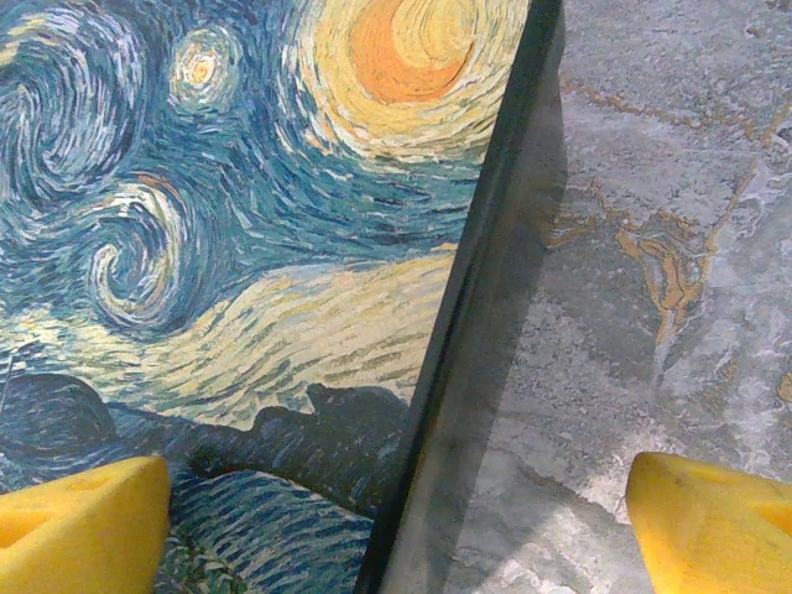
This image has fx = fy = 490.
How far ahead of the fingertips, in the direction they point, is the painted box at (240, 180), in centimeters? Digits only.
2.9
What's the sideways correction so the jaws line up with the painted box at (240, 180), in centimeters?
left by 3.3
